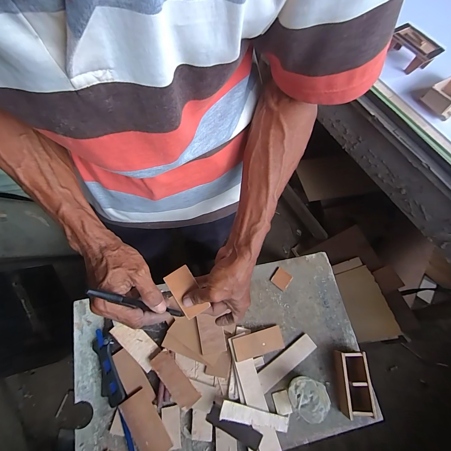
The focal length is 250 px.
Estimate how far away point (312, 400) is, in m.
0.450
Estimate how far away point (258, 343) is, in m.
0.514
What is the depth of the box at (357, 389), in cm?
50.2
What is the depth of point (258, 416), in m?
0.467
